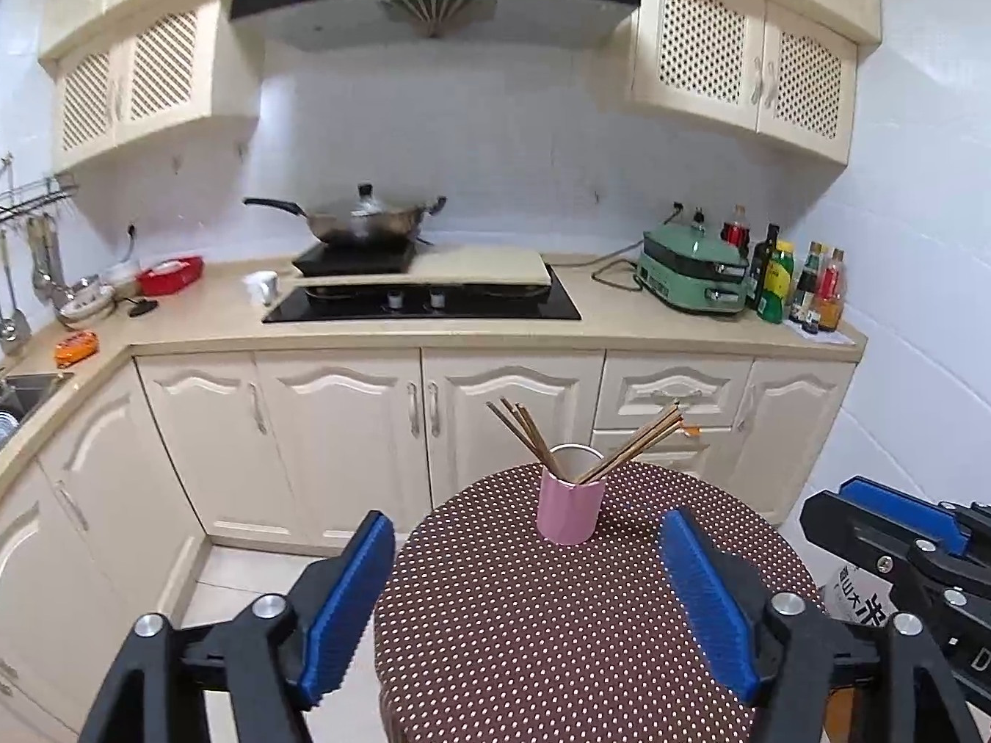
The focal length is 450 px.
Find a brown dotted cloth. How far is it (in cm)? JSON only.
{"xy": [556, 704], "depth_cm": 37.4}
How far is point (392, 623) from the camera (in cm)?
44.3
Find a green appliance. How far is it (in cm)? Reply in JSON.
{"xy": [691, 270], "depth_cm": 106.4}
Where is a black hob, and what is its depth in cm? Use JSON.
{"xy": [319, 303], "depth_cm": 102.4}
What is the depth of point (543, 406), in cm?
104.6
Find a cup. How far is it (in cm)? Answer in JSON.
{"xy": [568, 509], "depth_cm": 53.5}
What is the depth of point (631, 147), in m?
1.26
